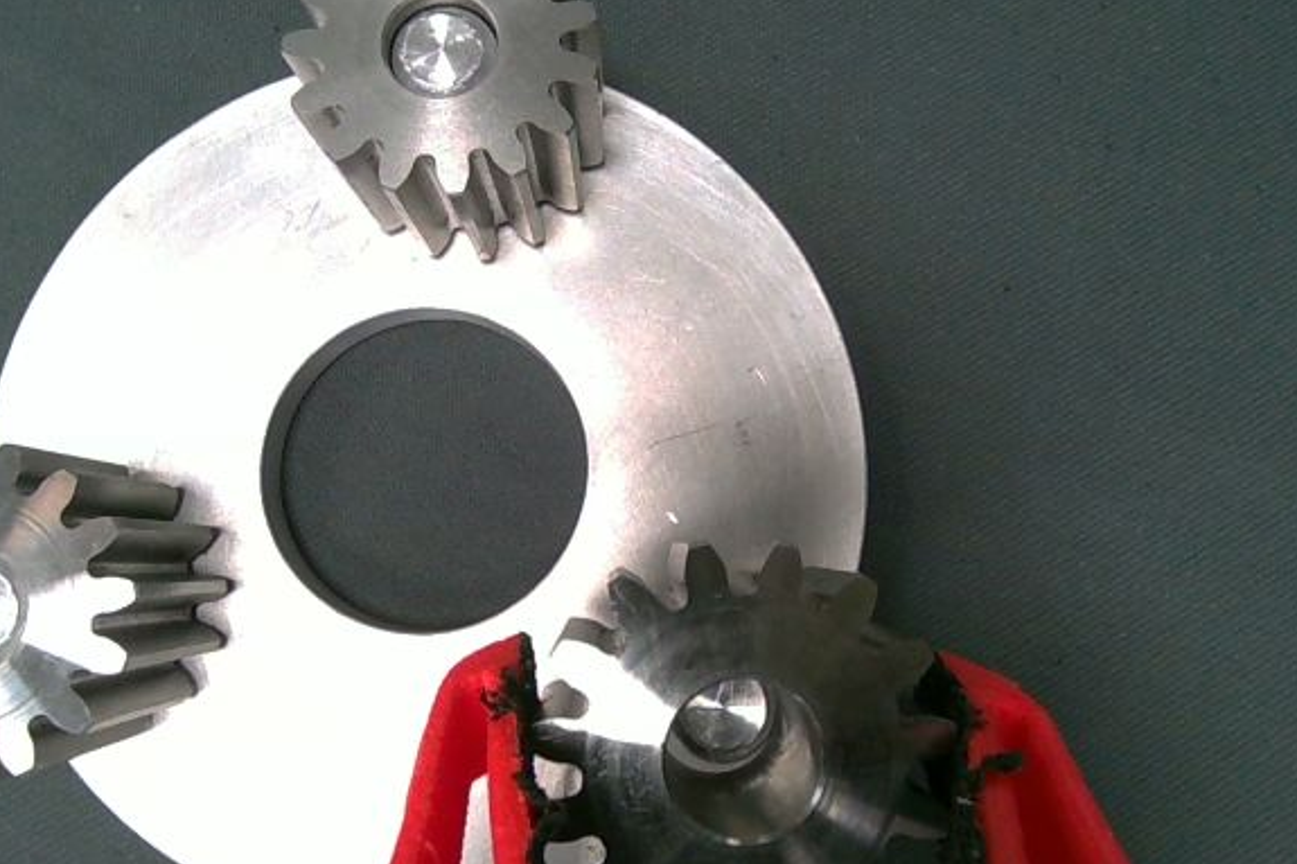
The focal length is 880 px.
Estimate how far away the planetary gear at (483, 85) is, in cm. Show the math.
Real size: about 3.8 cm
Opposite edges: (303, 85), (601, 85)
Apparent size = 601 - 303 = 298 px
Distance from the camera = focal length * real size / apparent size = 880 * 3.8 / 298 = 11.2 cm
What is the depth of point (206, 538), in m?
0.13
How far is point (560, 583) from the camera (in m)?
0.13
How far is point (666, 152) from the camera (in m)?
0.14
